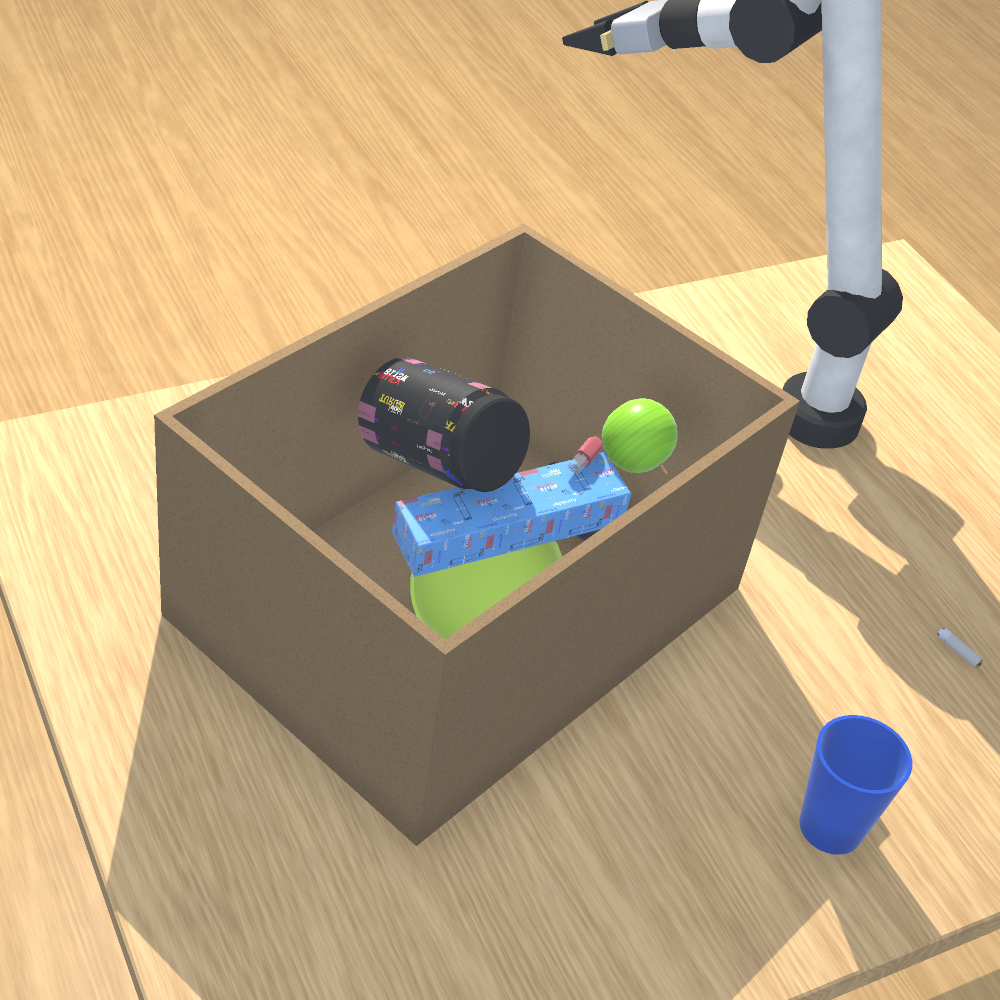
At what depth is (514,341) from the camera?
148.0 centimetres

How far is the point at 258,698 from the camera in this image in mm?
1277

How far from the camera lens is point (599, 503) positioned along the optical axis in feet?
4.264

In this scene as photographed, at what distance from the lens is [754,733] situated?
1.320m

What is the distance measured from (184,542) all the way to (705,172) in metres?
2.393

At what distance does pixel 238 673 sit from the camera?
1282mm

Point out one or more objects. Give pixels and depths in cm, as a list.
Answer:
- plug (585, 454): 130.9 cm
- box (508, 515): 127.5 cm

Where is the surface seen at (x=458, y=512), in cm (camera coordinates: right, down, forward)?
(-3.2, 1.0, 127.0)

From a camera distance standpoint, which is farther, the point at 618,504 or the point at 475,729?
the point at 618,504

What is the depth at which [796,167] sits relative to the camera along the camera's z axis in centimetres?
347.9

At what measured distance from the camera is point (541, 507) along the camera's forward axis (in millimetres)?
1285

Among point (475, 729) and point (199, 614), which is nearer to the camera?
point (475, 729)

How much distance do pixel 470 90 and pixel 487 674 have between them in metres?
2.627

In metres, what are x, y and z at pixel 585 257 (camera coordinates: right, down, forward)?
(0.166, -0.471, 3.148)

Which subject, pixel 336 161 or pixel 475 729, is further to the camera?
pixel 336 161

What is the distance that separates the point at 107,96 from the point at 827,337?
2261 mm

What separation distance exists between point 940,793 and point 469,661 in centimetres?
44.7

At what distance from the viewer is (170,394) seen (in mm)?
1528
